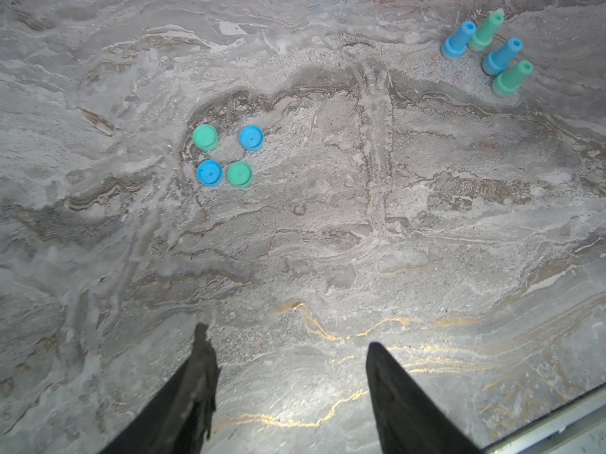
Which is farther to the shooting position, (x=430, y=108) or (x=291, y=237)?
(x=430, y=108)

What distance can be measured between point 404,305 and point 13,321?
14.51 inches

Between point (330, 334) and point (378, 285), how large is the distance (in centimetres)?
6.6

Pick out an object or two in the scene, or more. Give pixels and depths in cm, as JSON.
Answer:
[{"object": "green cap", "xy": [240, 174], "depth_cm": 26.3}, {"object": "blue cap", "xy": [209, 173], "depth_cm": 26.0}]

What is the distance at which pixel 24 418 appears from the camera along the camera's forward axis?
21.5cm

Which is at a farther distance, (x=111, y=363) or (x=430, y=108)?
(x=430, y=108)

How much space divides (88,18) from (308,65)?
10.98 inches

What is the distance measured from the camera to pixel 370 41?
1.035 feet

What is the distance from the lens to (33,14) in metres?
0.286

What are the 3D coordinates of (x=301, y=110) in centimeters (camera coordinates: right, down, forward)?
(-0.2, -12.7, 29.1)

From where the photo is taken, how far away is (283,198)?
27.0cm

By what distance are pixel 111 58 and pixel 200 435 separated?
1.234 feet

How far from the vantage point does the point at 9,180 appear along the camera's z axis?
24.8 cm

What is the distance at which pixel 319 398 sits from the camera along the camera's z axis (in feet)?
0.785

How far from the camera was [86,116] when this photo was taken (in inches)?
10.53

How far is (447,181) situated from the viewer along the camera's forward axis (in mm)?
289

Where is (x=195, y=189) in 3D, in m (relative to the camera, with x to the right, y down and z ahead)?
(-0.114, -0.037, 0.263)

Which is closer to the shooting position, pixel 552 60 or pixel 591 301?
pixel 591 301
